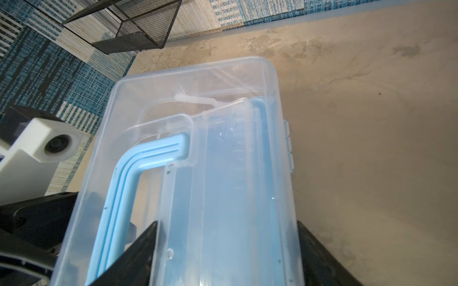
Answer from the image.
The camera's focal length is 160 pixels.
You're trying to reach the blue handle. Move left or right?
left
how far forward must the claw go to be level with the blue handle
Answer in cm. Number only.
4.1
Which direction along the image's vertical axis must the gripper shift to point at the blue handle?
up
